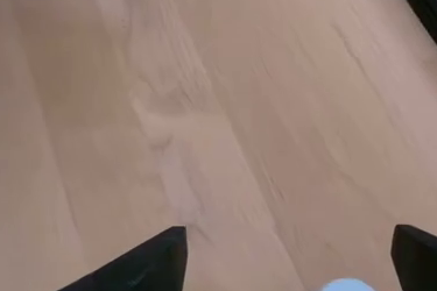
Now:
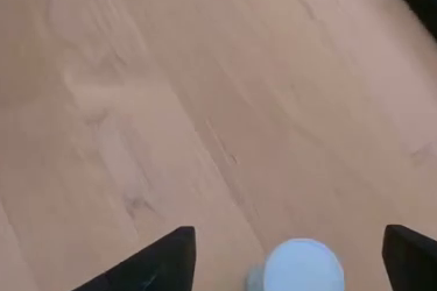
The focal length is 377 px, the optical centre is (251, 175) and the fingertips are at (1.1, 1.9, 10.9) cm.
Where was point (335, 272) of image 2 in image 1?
out of view
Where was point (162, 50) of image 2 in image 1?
[224, 89]
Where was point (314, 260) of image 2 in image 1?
out of view
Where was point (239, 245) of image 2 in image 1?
[281, 277]
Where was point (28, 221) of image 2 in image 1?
[92, 233]
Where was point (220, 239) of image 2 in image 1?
[264, 270]
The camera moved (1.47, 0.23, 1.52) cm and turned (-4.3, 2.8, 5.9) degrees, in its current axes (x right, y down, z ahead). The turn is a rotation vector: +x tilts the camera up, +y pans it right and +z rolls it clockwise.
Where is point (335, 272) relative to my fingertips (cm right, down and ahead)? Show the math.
Same point in image 1: out of view, so can't triangulate
Depth ~ 10.8 cm
Right of the camera = (x - centre x) * depth / focal length = (335 - 251) * 10.8 / 377 = 2.4 cm
Down from the camera = (y - centre y) * depth / focal length = (272 - 175) * 10.8 / 377 = 2.8 cm
Offset = (right, down, depth) - fingertips = (2.4, 2.8, 10.8) - (1.1, 1.9, 10.9) = (1.3, 0.9, -0.1) cm
If I closed now, would that point be between the fingertips? yes
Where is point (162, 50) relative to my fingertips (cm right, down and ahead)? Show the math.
Same point in image 1: (224, 89)
Lens distortion: small
With the camera's turn undone = (224, 89) rotated by (4.3, -2.8, -5.9) degrees = (194, 62)
Parallax in x = 194 - 162 = 32 px
Pixels from centre = 194 - 251 = -57 px
Depth = (focal length * move right - pixels from centre * move ahead) / parallax = (377 * 1.47 - (-57) * 1.52) / 32 = (554.19 - (-86.64)) / 32 = 640.83 / 32 = 20.0 cm
Right of the camera = (x - centre x) * depth / focal length = (162 - 251) * 20.0 / 377 = -4.7 cm
Down from the camera = (y - centre y) * depth / focal length = (50 - 175) * 20.0 / 377 = -6.6 cm
Offset = (right, down, depth) - fingertips = (-4.7, -6.6, 20.0) - (1.1, 1.9, 10.9) = (-5.8, -8.5, 9.1) cm
If I closed now, would that point be between the fingertips? no
